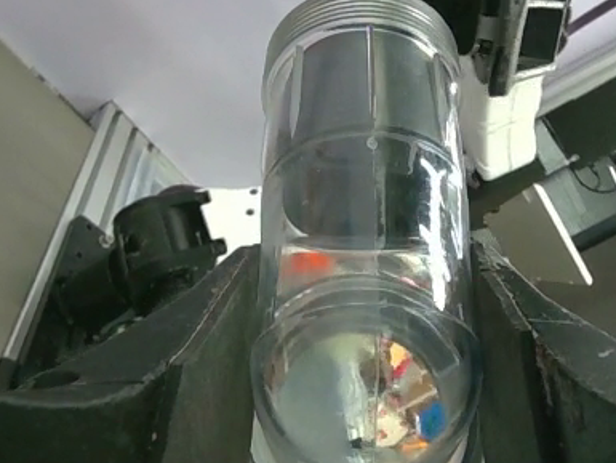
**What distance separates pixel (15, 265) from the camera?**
approximately 54.4 centimeters

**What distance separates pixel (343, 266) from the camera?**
approximately 11.9 centimeters

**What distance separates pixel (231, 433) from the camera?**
approximately 10.4 centimeters

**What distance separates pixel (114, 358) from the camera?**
approximately 8.8 centimeters

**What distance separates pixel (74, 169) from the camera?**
approximately 67.5 centimeters

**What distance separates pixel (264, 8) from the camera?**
approximately 71.1 centimeters

